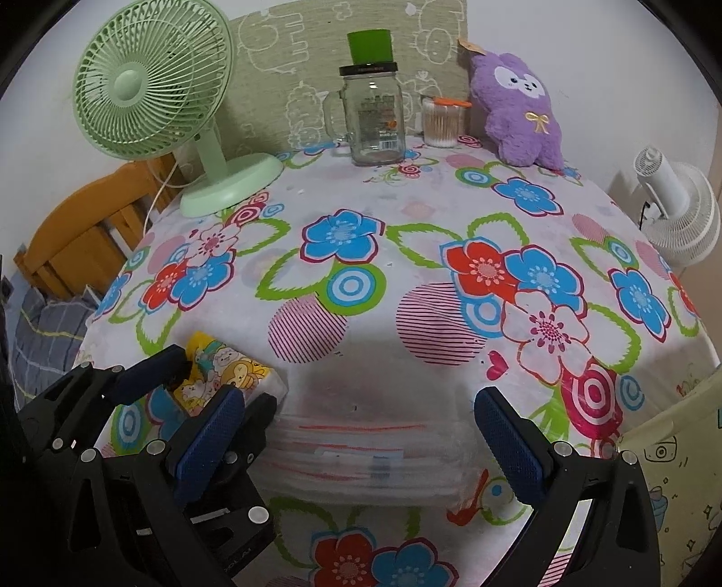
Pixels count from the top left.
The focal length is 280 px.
> Give the depth of the spot at pixel (289, 325) relative to the camera. Give it in metres. No need to be exact. Number only.
0.18
> does the camera sit more than 0.1 metres from the cartoon pack seen at (226, 375)
Answer yes or no.
Yes
> i need the depth for the spot at pixel (284, 235)
Give it in metres. No need to be exact. Number only.
0.25
> Need the closer of the spot at pixel (243, 308) and the spot at pixel (354, 375) to the camera.
spot at pixel (354, 375)
> Who's closer to the camera, the spot at pixel (592, 236) or the spot at pixel (154, 215)?
spot at pixel (592, 236)
> Range to the spot at pixel (311, 128)? Give it in metres. No need to be exact. Number only.
0.40
